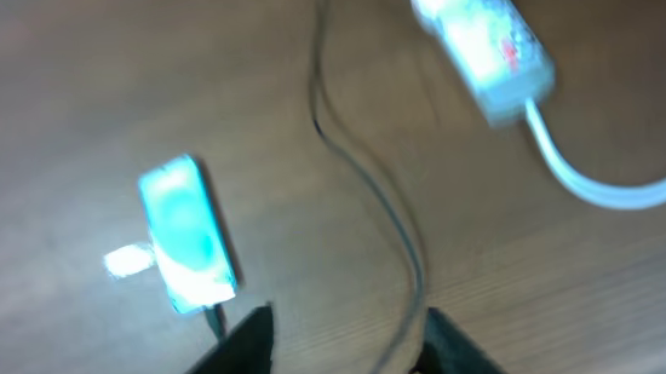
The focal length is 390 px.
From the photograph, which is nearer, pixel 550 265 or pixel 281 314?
pixel 550 265

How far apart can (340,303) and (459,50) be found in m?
0.256

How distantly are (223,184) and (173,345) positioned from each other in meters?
0.163

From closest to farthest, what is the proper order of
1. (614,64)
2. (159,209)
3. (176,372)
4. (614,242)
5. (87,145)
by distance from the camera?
1. (614,242)
2. (614,64)
3. (176,372)
4. (159,209)
5. (87,145)

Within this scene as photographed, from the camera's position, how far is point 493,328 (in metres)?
0.322

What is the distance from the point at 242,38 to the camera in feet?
1.455

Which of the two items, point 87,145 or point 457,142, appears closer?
point 457,142

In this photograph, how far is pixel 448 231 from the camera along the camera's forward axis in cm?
34.7

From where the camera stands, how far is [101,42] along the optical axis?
0.491 meters

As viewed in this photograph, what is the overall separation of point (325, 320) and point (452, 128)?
0.695 ft

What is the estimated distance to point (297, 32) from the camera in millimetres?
428

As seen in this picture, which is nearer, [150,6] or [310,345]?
[310,345]

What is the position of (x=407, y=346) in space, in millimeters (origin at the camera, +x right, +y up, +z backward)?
(64, -137, -335)

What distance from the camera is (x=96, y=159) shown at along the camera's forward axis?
0.455 m

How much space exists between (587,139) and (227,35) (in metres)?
0.386

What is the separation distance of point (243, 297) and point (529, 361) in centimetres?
25.5

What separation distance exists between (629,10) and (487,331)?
12.64 inches

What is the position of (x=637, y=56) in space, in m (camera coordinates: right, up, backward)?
(0.275, 0.118, -0.339)

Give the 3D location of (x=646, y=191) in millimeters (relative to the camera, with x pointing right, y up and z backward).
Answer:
(261, -4, -314)

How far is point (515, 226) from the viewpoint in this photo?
33.4 cm

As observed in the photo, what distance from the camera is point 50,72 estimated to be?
501mm

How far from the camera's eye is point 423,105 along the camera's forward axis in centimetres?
37.6

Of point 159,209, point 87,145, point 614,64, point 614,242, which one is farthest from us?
point 87,145
